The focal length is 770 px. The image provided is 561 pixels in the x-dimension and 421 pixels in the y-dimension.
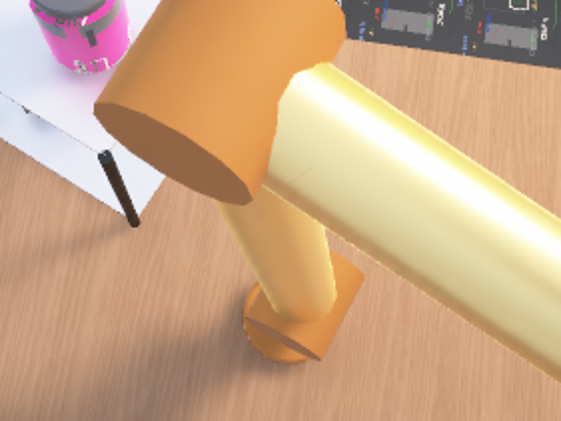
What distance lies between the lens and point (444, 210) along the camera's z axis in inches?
14.56

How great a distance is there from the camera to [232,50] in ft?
1.112

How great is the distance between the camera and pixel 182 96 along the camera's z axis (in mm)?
332

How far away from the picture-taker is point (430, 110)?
110.4cm

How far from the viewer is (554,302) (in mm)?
382

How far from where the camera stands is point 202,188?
0.399 meters

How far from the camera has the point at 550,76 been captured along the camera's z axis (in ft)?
3.707
